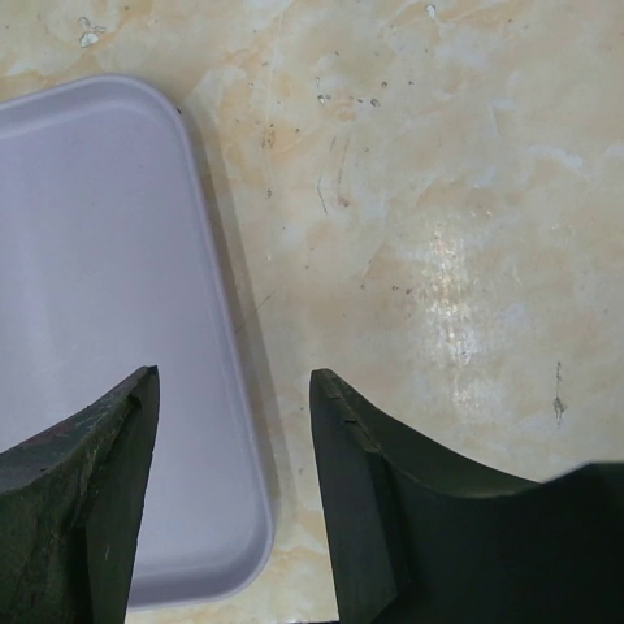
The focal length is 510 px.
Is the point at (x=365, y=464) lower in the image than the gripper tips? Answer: Yes.
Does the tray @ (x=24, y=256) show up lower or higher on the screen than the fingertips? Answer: The tray @ (x=24, y=256) is higher in the image.
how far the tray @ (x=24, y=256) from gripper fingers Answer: Distance is 127 mm.
